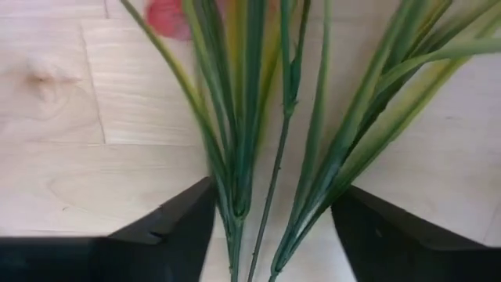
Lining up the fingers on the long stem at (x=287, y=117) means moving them 0 cm right and 3 cm up.
